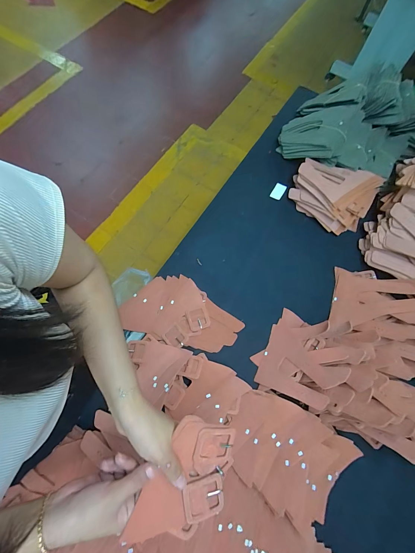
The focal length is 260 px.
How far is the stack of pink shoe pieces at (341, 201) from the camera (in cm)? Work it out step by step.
Edge pixels: (294, 175), (366, 214)
Actual size ~ 21.6 cm
Size in the image = sqrt((366 - 294)**2 + (214 - 175)**2) = 82 px
Distance = focal length * actual size / size in the image = 260 * 21.6 / 82 = 68.5 cm
